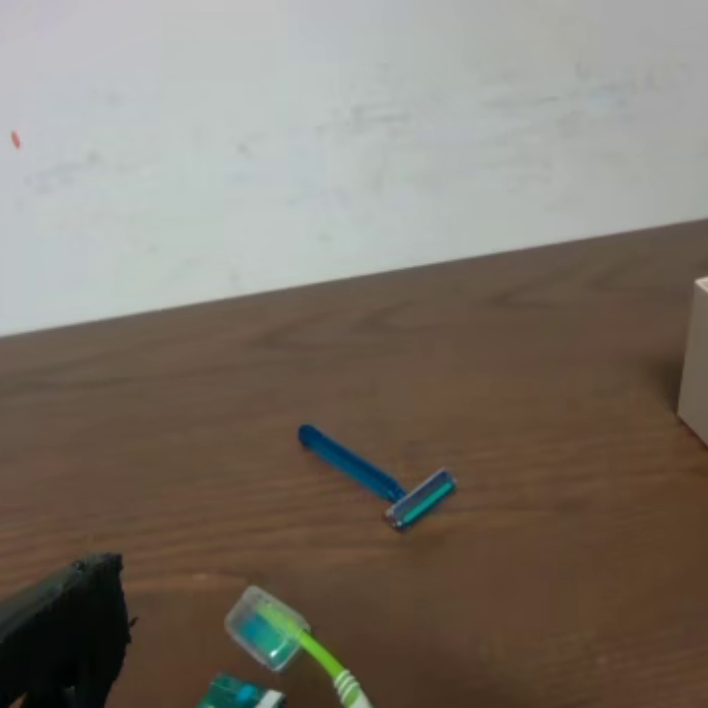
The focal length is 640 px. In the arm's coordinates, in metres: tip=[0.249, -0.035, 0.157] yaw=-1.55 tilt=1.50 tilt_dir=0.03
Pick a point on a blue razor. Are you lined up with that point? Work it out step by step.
Blue razor: pixel (410, 504)
Spot straight below the gripper: below the picture
Gap right in the picture ≈ -0.016 m
Gap up in the picture ≈ 0.184 m
Picture right, in the arm's axes = (cos(yaw), sin(yaw)) = (cos(-1.55), sin(-1.55)) = (0.021, -1.000)
Picture up, in the arm's axes = (-sin(yaw), cos(yaw)) = (1.000, 0.021)
Move = gap right × picture right + gap up × picture up = -0.016 × (0.021, -1.000) + 0.184 × (1.000, 0.021) = (0.184, 0.020) m
Goal = tip + move = (0.249, -0.035) + (0.184, 0.020) = (0.433, -0.015) m
Distance to move = √(0.184² + 0.020²) = 0.185 m
Lined up (within 0.02 m)? 0.185 ≥ 0.02, so no
